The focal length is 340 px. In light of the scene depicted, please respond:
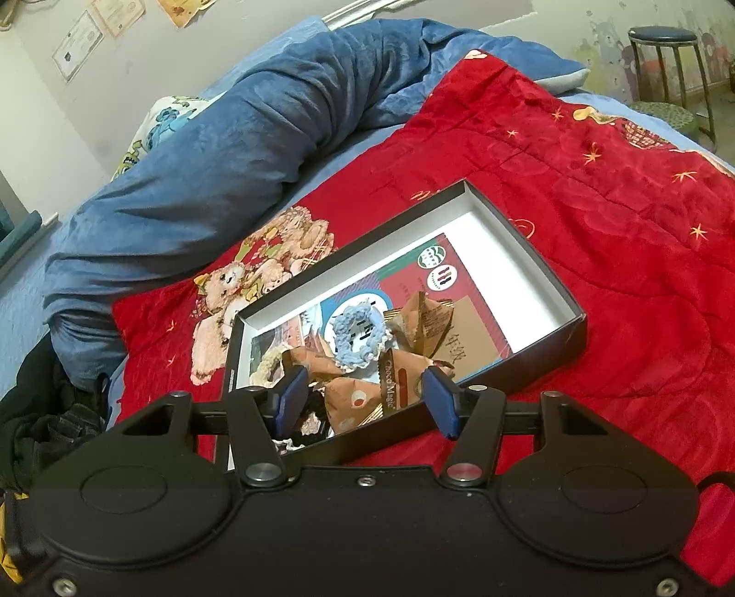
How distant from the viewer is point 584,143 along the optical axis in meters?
0.330

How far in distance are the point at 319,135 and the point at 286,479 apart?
767 millimetres

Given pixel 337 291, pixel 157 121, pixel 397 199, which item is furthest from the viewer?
pixel 157 121

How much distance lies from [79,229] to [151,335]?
1.119ft

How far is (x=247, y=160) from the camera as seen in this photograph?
62.9 centimetres

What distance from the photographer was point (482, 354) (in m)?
0.239

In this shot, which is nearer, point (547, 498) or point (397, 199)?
point (547, 498)

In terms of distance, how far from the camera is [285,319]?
0.402 metres

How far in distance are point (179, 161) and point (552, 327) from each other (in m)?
0.692

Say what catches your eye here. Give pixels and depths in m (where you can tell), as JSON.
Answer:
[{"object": "stool", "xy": [663, 35]}, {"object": "rolled blue duvet", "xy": [206, 184], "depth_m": 0.614}]

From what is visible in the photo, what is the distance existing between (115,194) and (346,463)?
73.7 centimetres

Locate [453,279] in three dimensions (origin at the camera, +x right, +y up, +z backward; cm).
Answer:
(8.0, 0.8, -30.6)

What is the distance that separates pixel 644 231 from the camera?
0.219m

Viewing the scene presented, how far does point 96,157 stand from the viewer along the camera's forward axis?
1095 mm

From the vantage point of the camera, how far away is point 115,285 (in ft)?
1.953

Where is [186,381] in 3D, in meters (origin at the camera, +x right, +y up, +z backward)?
(-0.259, -0.134, -0.435)

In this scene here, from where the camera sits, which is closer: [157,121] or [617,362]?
[617,362]

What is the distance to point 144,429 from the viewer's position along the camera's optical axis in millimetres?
69
